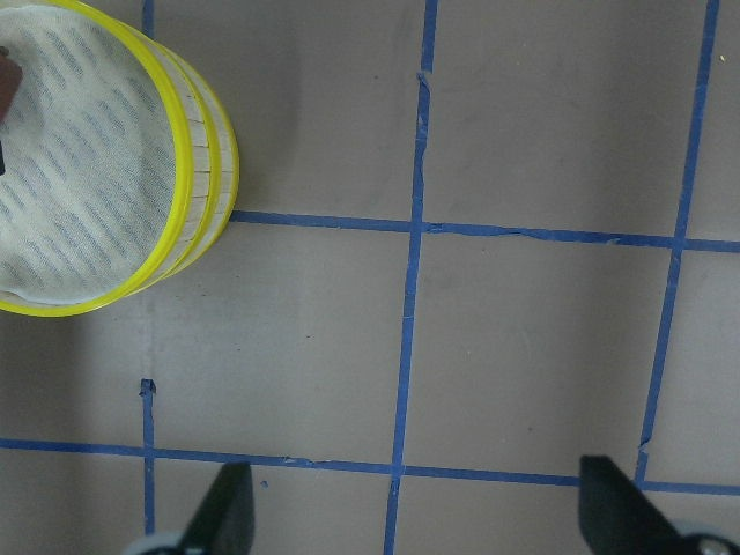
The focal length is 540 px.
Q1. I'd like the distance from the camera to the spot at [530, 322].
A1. About 49.6 centimetres from the camera.

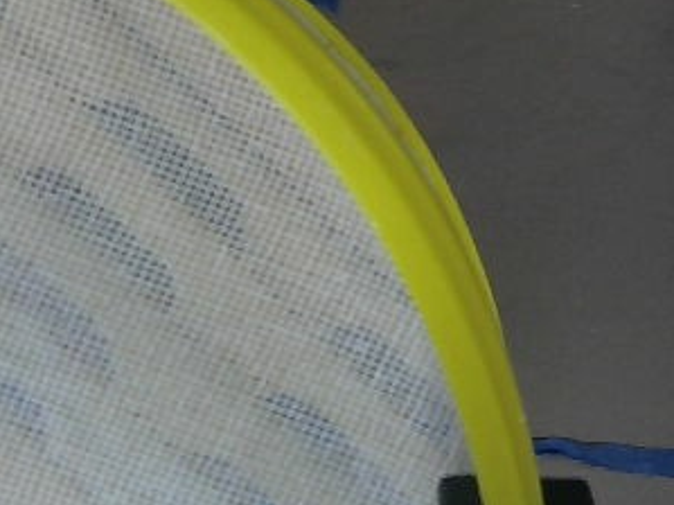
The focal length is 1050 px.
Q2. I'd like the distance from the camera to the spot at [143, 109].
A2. About 16.0 centimetres from the camera.

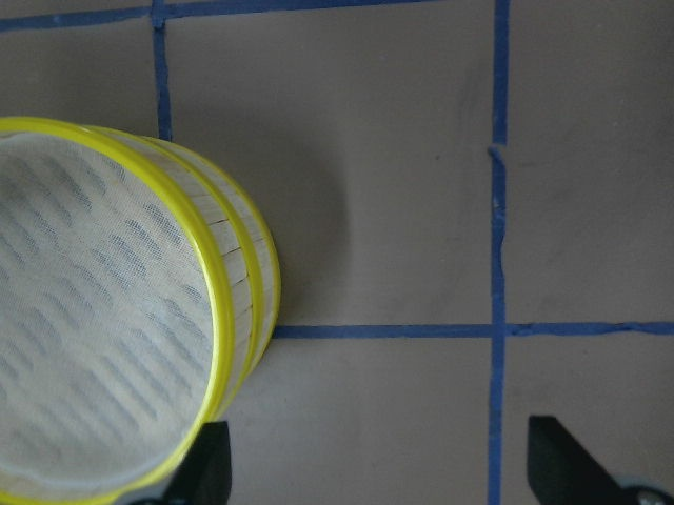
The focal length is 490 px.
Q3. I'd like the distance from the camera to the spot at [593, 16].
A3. About 32.5 centimetres from the camera.

